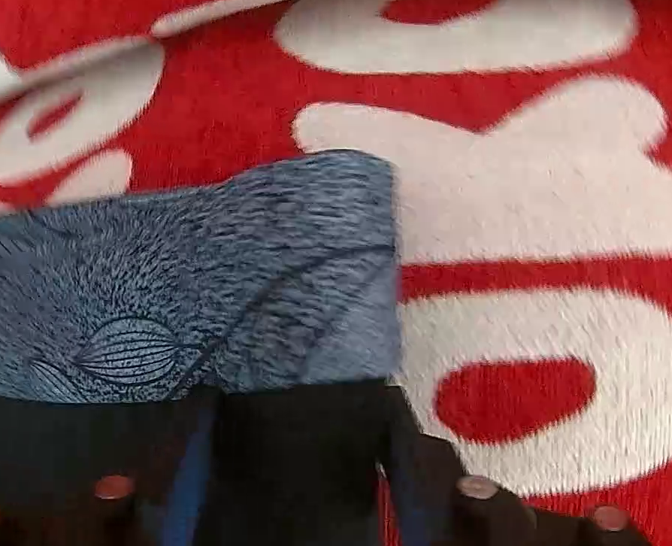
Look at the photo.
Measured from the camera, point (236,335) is 5.0 inches away.
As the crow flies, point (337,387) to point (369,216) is 1.9 inches.
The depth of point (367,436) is 4.6 inches.
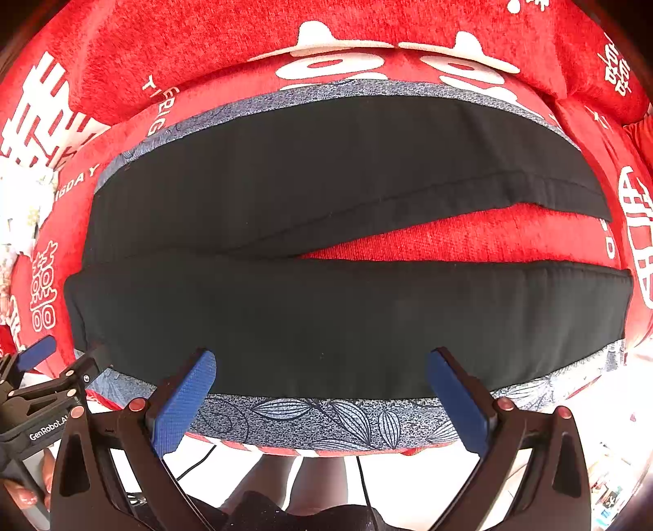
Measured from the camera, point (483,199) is 6.4 inches away.
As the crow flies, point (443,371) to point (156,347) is 8.5 inches.
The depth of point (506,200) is 6.3 inches.
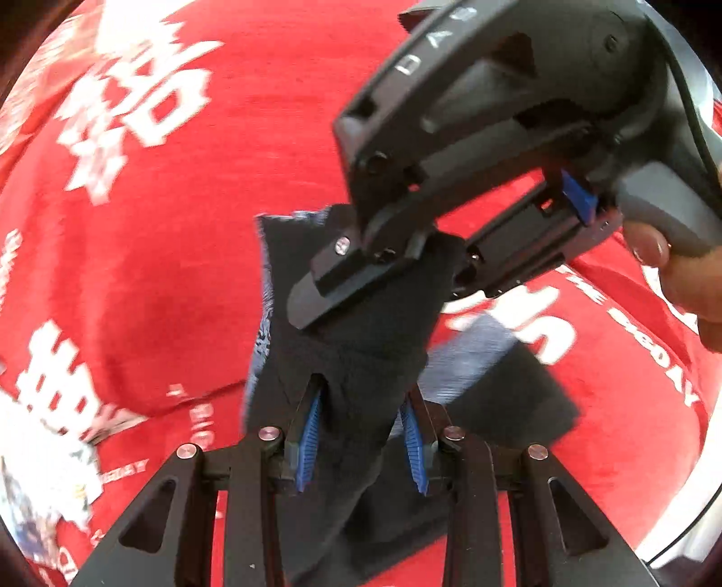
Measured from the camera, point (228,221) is 10.7 inches away.
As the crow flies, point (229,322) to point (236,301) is 1.2 inches.
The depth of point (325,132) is 10.7 inches.
